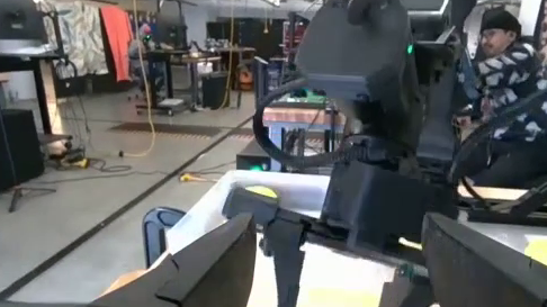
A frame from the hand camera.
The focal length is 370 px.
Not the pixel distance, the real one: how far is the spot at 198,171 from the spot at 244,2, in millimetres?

2665 millimetres

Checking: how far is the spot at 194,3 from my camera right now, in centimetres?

498.8 centimetres

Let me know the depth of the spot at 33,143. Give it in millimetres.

3130 millimetres

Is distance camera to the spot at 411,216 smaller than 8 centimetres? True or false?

False

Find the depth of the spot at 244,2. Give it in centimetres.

491.0 centimetres

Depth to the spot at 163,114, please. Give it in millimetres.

5256 millimetres

